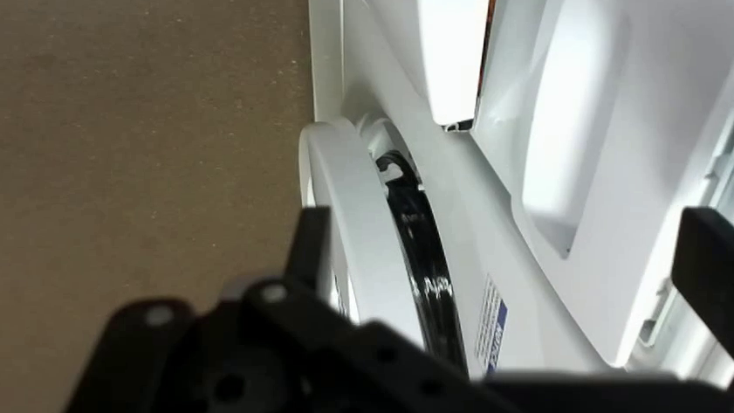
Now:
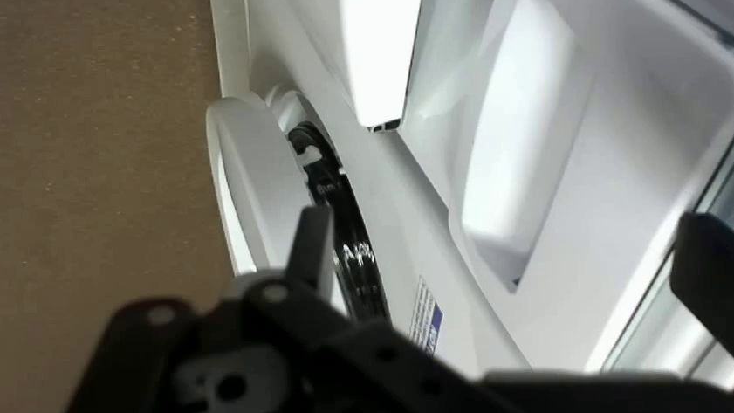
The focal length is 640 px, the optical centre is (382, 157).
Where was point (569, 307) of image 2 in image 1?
[613, 261]
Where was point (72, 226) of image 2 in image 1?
[172, 254]
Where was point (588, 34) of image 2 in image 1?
[629, 0]
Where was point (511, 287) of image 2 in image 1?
[564, 254]
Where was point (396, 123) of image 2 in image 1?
[469, 124]
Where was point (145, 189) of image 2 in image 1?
[239, 223]
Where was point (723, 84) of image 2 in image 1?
out of view
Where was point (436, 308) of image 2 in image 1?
[502, 304]
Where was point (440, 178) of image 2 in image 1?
[505, 168]
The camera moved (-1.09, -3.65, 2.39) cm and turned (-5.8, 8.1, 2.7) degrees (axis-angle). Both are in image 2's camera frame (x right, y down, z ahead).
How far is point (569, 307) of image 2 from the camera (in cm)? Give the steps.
Match in image 1: (613, 261)
Lens distortion: small
Corrected for the turn = (613, 261) rotated by (5.8, -8.1, -2.7) degrees = (516, 184)
Shift in y = 184 - 307 = -123 px
Pixels from centre = 184 - 157 = 27 px
Depth = (focal length * move down - pixels from centre * move ahead) / shift = (640 * (-3.65) - 27 * 2.39) / (-123) = (-2336 - 64.53) / (-123) = -2400.53 / (-123) = 19.5 cm
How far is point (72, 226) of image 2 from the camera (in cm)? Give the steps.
Match in image 1: (172, 254)
Lens distortion: small
Corrected for the turn = (172, 254) rotated by (5.8, -8.1, -2.7) degrees = (73, 205)
Shift in y = 205 - 226 = -21 px
Pixels from centre = 205 - 157 = 48 px
Depth = (focal length * move down - pixels from centre * move ahead) / shift = (640 * (-3.65) - 48 * 2.39) / (-21) = (-2336 - 114.72) / (-21) = -2450.72 / (-21) = 116.7 cm
